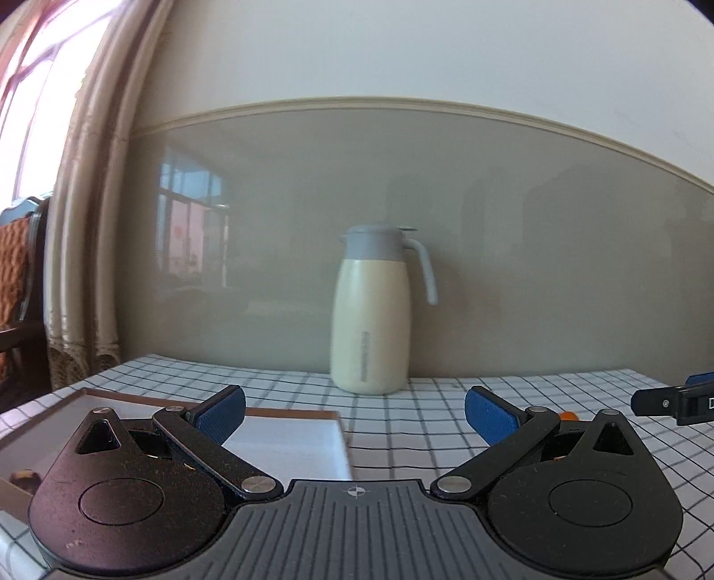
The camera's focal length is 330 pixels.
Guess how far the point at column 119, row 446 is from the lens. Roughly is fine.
around 6 centimeters
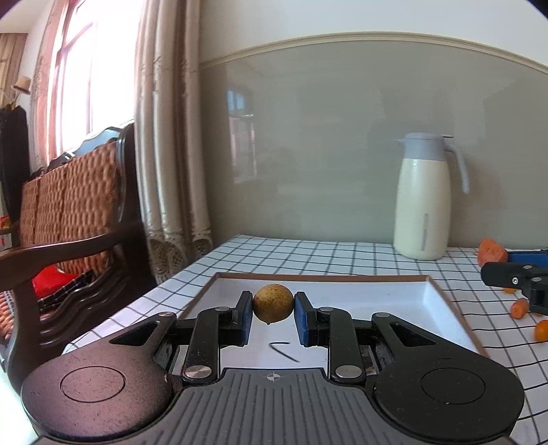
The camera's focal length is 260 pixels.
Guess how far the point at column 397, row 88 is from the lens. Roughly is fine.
around 51 centimeters
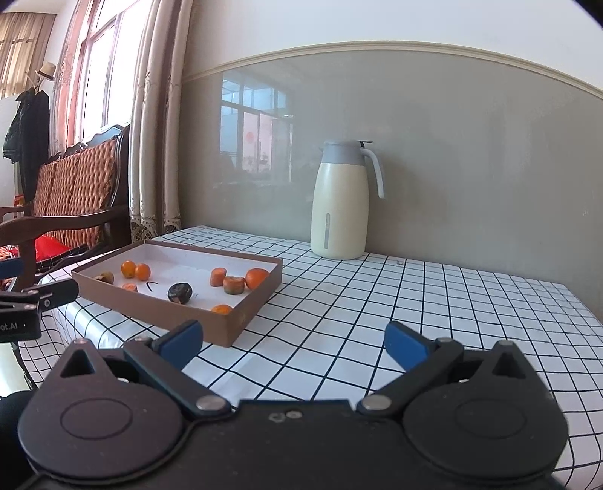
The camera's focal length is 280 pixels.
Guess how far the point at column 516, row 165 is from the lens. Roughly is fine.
around 50 centimeters
